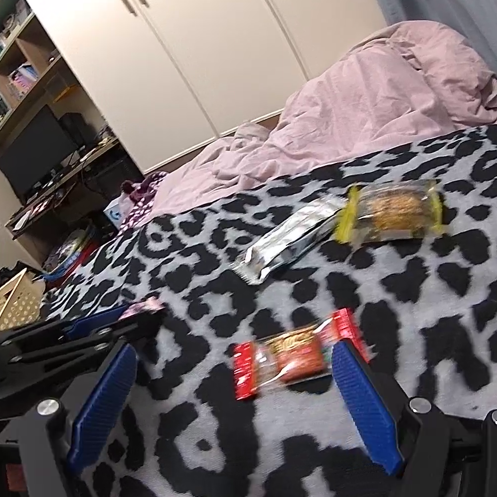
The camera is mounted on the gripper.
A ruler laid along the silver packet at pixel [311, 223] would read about 3.7 inches.
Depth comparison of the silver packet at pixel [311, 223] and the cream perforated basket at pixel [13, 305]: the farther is the cream perforated basket.
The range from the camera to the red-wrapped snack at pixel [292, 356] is 6.0 inches.
